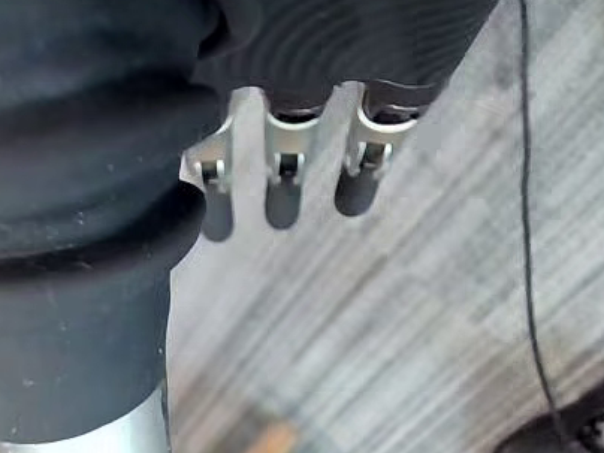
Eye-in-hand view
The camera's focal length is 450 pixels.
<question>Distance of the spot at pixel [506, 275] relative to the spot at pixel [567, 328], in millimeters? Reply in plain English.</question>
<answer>89 mm or so.</answer>
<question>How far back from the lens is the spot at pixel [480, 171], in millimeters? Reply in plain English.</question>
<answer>Roughly 554 mm from the viewpoint.</answer>
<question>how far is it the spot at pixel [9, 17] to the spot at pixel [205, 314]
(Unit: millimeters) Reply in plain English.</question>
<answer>659 mm</answer>
